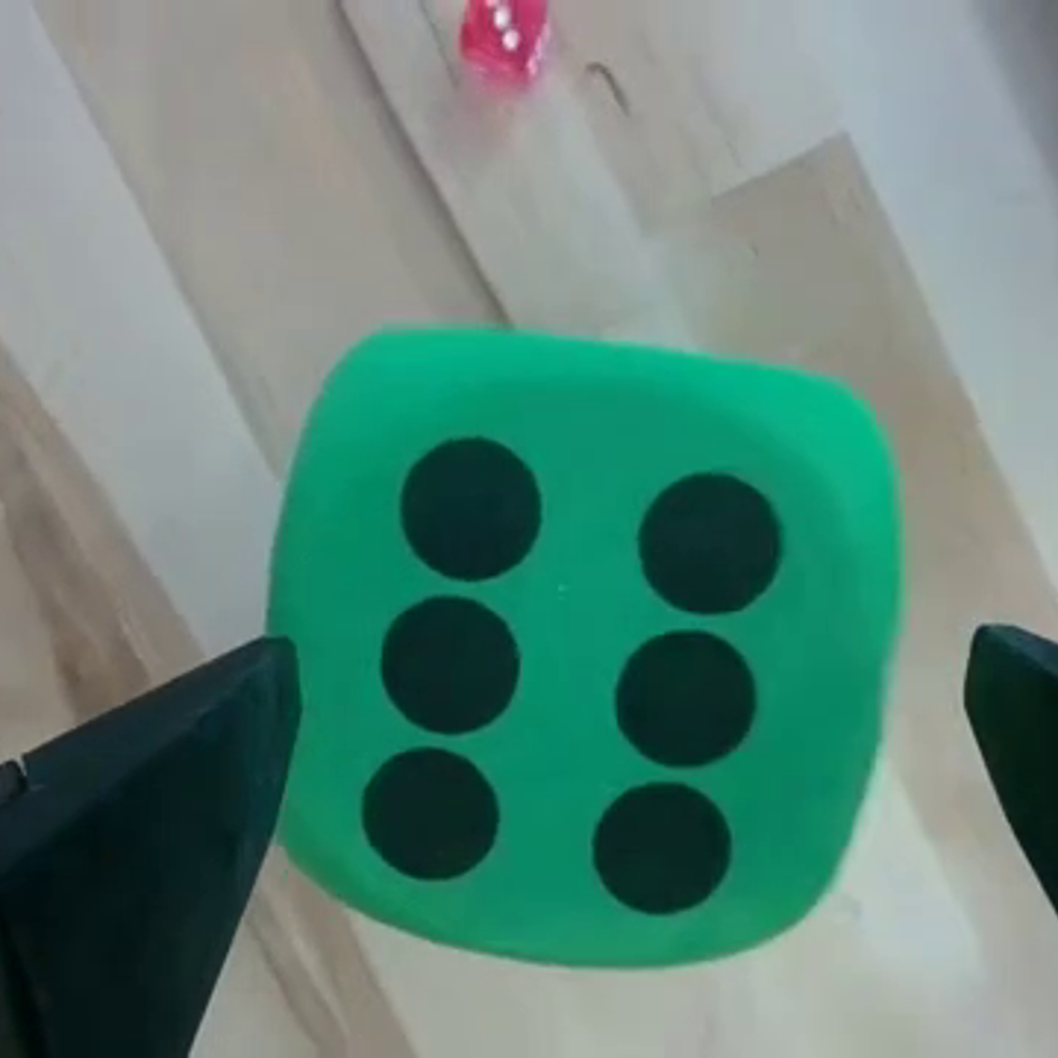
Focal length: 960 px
Side to side, the width of the green die at [586, 589] is about 2.9 inches.
The photo places the green die at [586, 589] at a depth of 4.5 inches.
